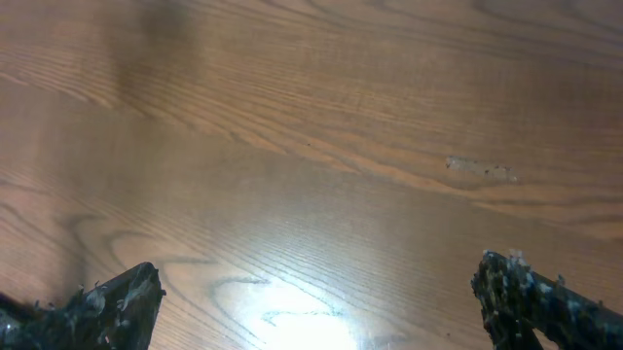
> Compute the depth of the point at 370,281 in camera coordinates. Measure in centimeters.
41 cm.
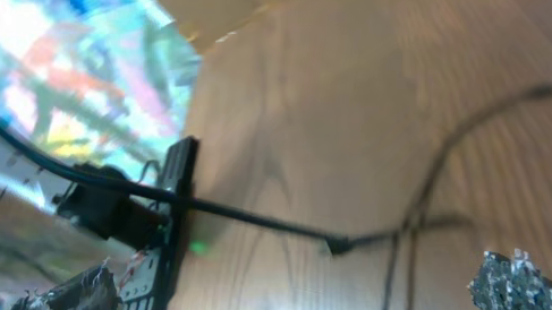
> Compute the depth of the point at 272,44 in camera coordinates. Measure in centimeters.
76 cm.
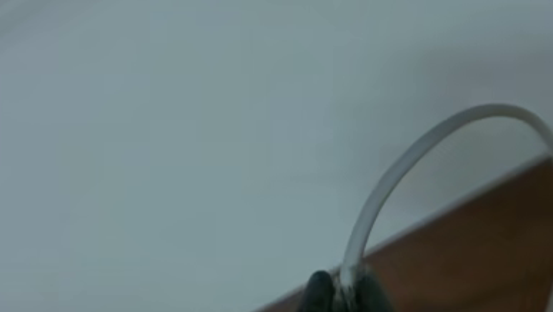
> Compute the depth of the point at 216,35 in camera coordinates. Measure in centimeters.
30 cm.
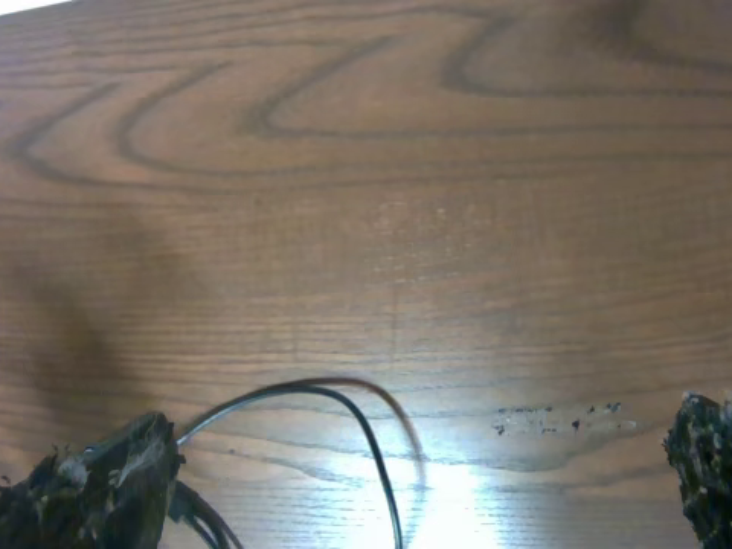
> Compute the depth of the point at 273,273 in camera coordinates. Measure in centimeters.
34 cm.
